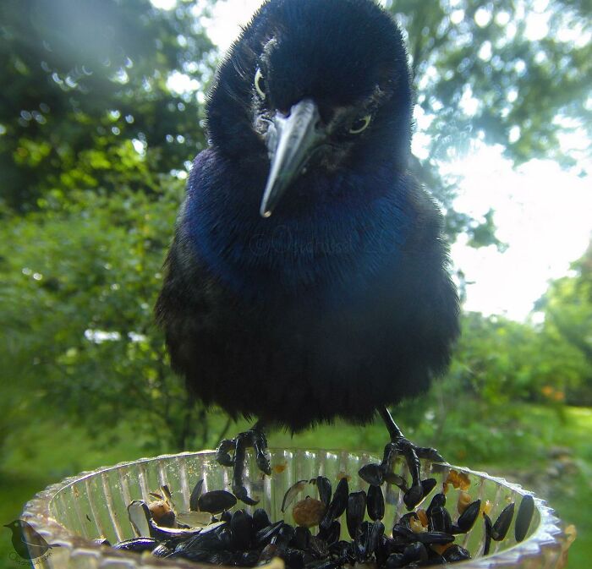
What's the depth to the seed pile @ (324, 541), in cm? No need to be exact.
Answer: 23 cm from the camera.
